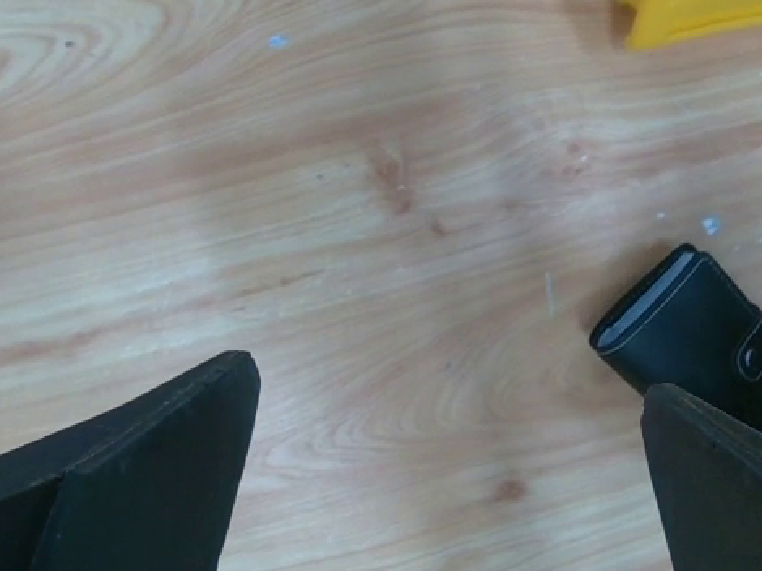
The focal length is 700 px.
* **the black card holder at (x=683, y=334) forward separation from the fingertips along the gripper's axis:** 11.7 centimeters
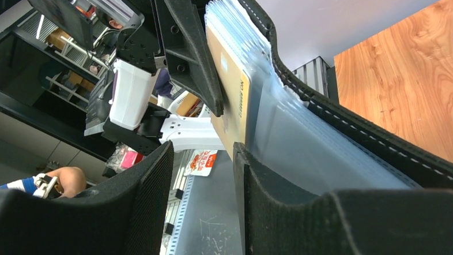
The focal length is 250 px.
* **the thin tan card forward separation from the fingertips along the gripper's axis:** 1.1 centimeters
